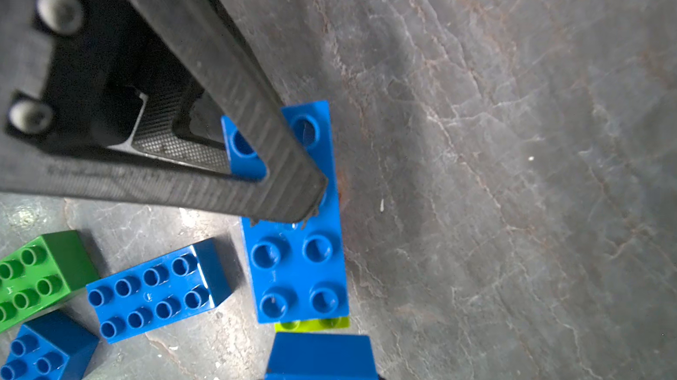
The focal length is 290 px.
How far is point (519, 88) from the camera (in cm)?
13.6
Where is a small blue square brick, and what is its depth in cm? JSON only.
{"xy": [54, 346], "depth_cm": 15.6}
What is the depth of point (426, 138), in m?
0.142
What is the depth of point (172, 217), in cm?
16.1
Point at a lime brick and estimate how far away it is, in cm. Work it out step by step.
Pixel: (36, 277)
Opposite edges: (9, 255), (39, 312)
Size in pixels = sqrt((39 - 9)^2 + (312 - 255)^2) = 64 px
Actual size: about 3.2 cm
Distance from the camera = focal length * actual size / size in pixels = 290 * 3.2 / 64 = 14.5 cm
